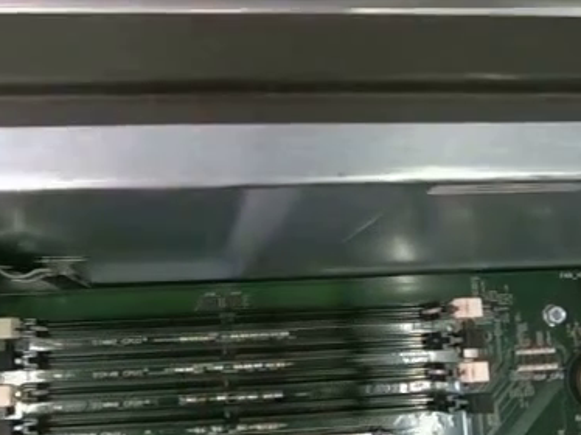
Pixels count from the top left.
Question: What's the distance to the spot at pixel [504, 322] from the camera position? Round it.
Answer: 23cm

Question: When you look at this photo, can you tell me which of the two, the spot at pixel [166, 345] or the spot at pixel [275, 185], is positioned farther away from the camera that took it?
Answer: The spot at pixel [166, 345]

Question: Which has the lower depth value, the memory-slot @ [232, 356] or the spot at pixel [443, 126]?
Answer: The spot at pixel [443, 126]

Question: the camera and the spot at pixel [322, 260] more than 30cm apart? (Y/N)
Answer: N

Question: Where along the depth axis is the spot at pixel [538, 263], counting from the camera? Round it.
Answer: 22cm

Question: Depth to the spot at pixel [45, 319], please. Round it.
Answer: 20cm

